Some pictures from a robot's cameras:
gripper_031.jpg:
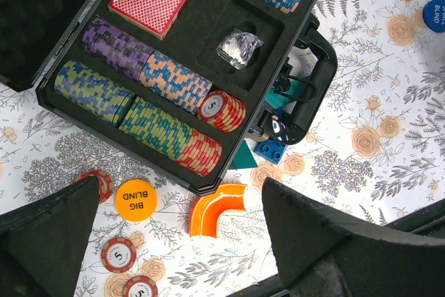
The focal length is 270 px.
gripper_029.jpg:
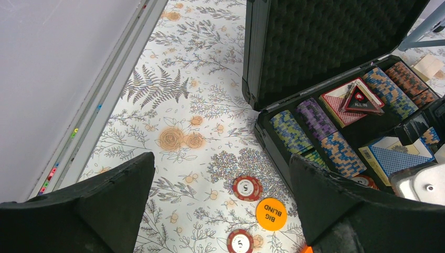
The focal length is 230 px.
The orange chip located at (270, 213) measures 2.0 inches across.
